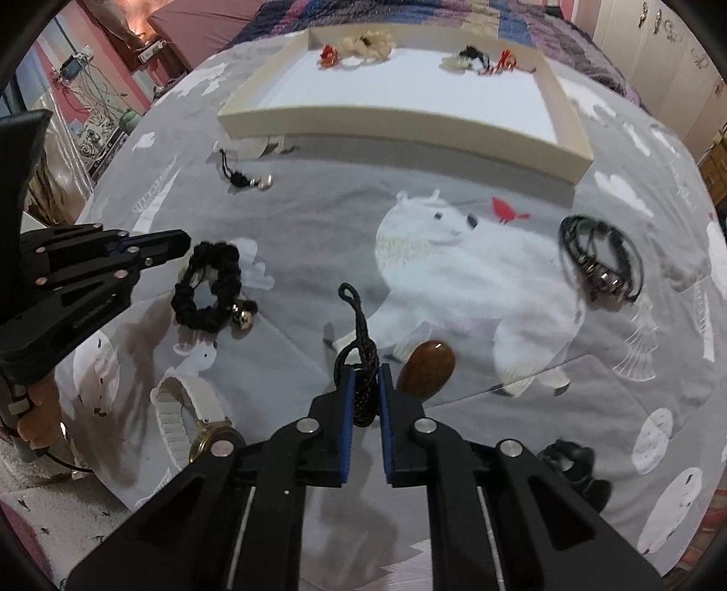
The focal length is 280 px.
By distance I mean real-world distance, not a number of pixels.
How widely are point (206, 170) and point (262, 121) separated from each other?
0.074 meters

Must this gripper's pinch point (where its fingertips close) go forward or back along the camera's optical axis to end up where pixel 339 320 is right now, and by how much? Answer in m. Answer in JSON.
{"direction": "forward", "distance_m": 0.031}

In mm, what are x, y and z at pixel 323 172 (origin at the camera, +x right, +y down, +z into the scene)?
(-31, -95, 195)

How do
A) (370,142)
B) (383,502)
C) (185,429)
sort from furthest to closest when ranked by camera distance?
(370,142)
(185,429)
(383,502)

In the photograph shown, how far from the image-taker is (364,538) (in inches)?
4.65

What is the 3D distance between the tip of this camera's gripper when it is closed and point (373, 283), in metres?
0.057

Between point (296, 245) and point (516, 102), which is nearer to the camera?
point (296, 245)

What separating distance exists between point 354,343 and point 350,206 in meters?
0.096

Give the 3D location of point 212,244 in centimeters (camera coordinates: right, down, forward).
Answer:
(-10.8, -3.9, 17.7)

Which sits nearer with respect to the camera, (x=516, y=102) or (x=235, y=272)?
(x=235, y=272)

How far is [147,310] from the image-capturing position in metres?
0.181

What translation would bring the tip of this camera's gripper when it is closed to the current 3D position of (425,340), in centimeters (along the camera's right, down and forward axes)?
(3.3, -1.3, 2.2)

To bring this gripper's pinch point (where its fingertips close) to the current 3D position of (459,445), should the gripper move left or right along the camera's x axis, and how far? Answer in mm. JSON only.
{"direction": "right", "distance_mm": 24}

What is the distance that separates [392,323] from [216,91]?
1.345 feet

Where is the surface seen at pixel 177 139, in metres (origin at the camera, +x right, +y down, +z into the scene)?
(-0.236, -0.201, 0.253)

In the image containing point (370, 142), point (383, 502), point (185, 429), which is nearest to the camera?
point (383, 502)

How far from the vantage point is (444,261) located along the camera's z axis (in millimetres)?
163

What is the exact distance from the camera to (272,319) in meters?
0.165

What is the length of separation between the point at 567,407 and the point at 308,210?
0.214m

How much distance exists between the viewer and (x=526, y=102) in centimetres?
20.4

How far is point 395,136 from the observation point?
19.2cm

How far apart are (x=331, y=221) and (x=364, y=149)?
7.1 cm

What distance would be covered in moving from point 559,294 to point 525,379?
0.060m

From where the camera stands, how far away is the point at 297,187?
194 millimetres

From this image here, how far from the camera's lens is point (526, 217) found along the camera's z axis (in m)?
0.166

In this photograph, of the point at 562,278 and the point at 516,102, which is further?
the point at 516,102

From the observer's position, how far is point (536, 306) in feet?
0.485
